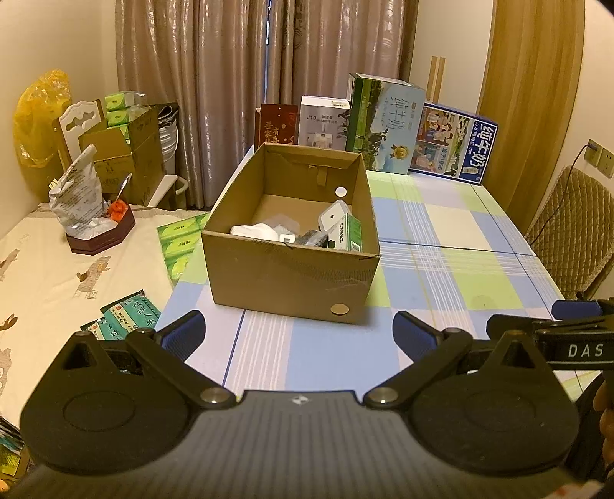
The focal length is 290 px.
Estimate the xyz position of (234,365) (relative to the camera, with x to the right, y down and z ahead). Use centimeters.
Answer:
(-8.2, 15.6, 33.3)

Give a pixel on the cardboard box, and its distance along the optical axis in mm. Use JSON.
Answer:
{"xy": [292, 269], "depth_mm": 342}

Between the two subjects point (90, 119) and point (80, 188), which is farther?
point (90, 119)

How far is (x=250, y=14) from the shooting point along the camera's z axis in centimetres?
121.1

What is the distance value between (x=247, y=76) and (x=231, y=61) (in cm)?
15.0

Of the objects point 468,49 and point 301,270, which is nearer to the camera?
point 301,270

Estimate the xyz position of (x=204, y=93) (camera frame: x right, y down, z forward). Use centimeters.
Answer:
(-57.4, -90.0, 150.0)

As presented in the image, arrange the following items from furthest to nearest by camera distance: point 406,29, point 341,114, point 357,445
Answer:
point 406,29
point 341,114
point 357,445

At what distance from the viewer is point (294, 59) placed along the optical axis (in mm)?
1399

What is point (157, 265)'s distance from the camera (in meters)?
0.82

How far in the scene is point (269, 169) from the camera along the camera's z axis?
625mm

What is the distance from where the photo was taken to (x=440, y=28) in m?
0.91

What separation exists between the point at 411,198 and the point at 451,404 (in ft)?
2.39

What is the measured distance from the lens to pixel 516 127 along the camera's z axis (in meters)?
0.77

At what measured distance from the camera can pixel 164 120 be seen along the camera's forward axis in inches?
52.59

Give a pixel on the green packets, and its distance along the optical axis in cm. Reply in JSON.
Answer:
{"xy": [126, 318], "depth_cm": 63.2}

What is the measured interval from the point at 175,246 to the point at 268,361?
21.82 inches

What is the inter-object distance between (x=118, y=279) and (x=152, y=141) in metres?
0.80

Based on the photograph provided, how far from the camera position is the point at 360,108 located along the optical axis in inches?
27.61
